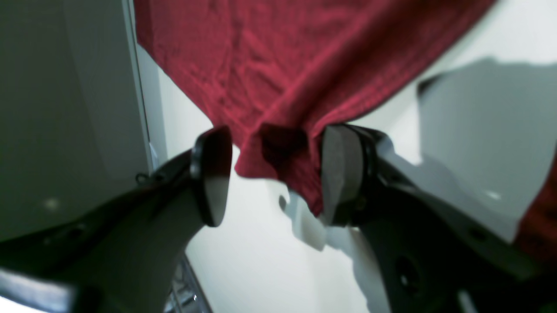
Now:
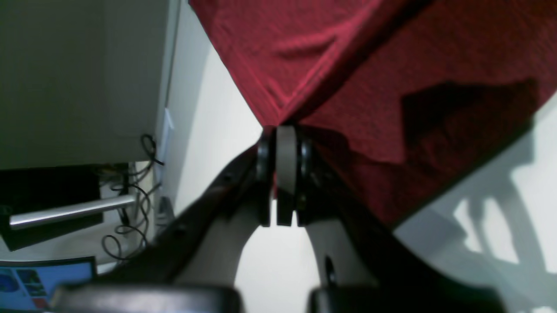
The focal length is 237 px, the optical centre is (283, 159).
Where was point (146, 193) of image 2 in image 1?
hidden
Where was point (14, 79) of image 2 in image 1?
out of view
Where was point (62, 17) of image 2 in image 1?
out of view
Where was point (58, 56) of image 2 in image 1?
out of view
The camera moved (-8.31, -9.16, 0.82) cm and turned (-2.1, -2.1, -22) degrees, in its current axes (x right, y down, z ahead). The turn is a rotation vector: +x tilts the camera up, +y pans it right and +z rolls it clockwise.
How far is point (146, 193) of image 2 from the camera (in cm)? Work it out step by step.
In image 1: hidden, so can't triangulate
Estimated depth ≈ 81.7 cm
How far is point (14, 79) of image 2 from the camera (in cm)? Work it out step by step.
In image 1: out of view, so can't triangulate
Estimated depth ≈ 43.0 cm
